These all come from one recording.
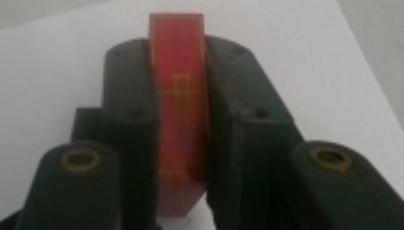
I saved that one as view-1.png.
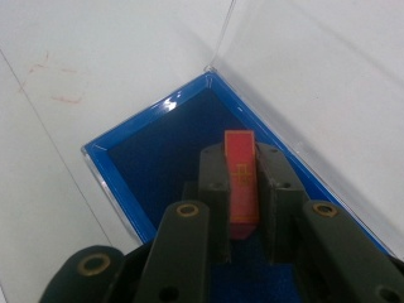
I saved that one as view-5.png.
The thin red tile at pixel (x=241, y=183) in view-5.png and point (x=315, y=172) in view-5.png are 0.08 m apart.
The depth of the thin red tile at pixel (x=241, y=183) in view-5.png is 0.09 m.
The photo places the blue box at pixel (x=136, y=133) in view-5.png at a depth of 0.15 m.
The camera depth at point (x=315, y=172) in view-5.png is 0.15 m.
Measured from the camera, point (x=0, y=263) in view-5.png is 0.14 m away.
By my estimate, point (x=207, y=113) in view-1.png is 0.09 m from the camera.
